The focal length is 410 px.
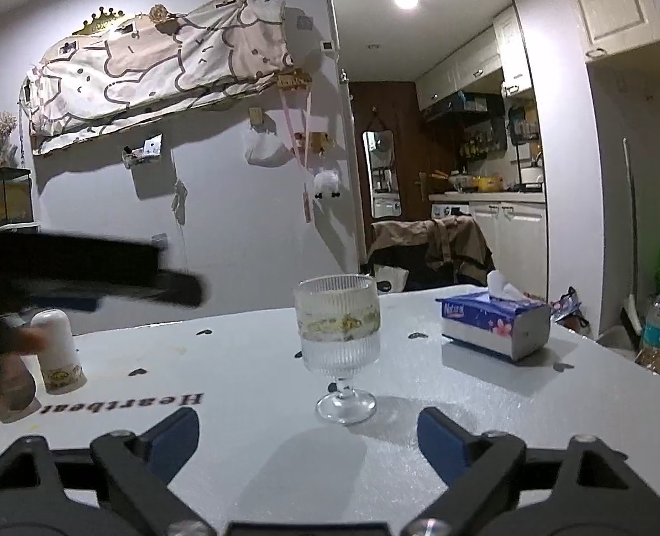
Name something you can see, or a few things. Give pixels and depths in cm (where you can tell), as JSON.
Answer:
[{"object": "small white bottle", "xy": [55, 351], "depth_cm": 47.7}, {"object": "white table", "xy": [469, 425]}, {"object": "blue tissue box", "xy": [497, 323], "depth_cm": 44.5}]

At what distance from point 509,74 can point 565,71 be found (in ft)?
1.734

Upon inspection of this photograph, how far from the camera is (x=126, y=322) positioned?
133.2 centimetres

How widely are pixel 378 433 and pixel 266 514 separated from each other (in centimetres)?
12.9

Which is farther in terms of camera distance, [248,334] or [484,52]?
[484,52]

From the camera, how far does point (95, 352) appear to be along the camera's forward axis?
24.24 inches

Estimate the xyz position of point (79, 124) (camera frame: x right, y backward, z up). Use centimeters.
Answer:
(-85.9, -118.0, 52.6)

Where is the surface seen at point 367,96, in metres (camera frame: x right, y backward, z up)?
(0.346, -3.501, 1.563)

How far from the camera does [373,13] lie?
2019 millimetres

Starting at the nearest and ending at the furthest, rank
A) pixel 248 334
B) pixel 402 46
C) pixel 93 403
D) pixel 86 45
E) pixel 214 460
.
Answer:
pixel 214 460
pixel 93 403
pixel 248 334
pixel 86 45
pixel 402 46

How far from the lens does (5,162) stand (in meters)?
1.123

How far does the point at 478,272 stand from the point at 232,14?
127.3 cm

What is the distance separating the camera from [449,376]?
42.8 centimetres

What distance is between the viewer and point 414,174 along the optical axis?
3.626 metres

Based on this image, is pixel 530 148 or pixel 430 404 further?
pixel 530 148

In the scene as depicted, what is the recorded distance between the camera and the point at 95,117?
3.894ft

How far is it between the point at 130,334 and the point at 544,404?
690 millimetres

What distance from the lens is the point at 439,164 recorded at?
142.25 inches
